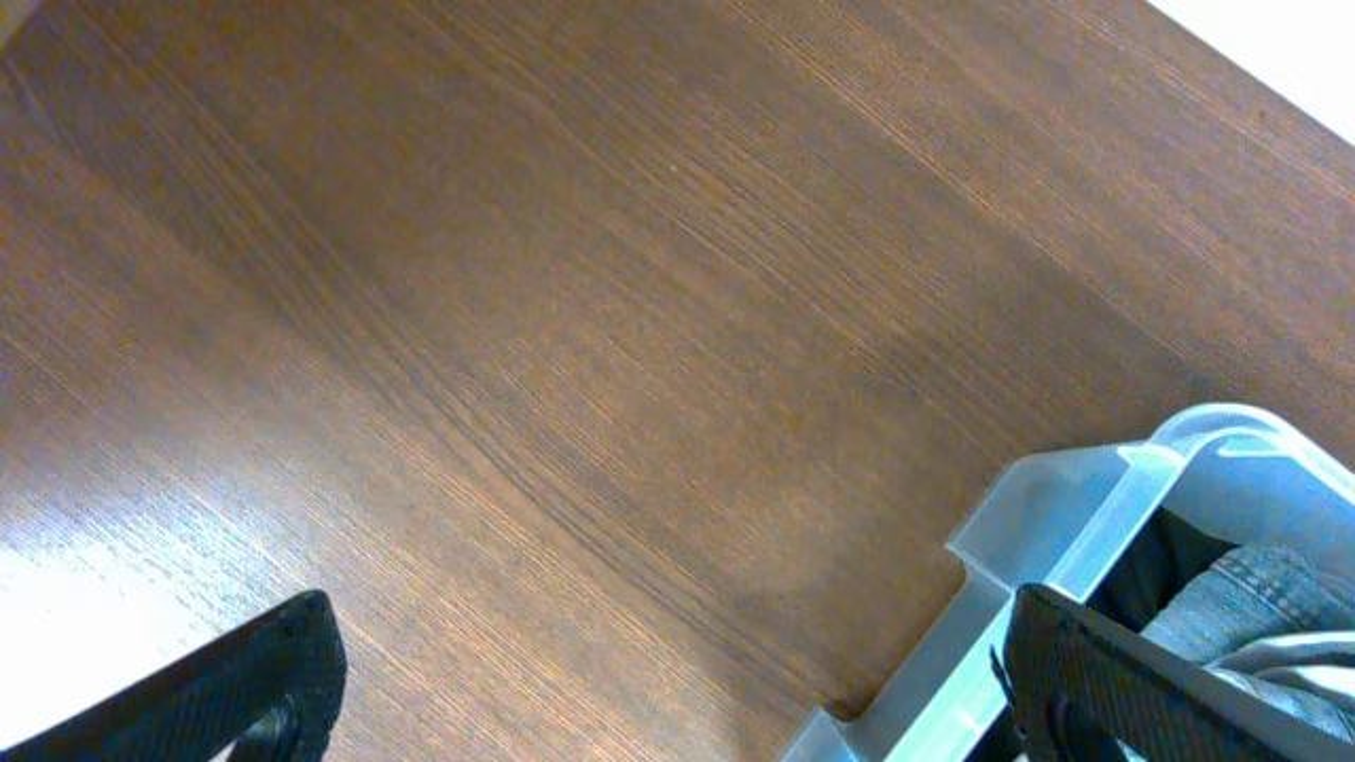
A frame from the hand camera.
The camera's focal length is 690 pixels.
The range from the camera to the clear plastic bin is 25 centimeters.
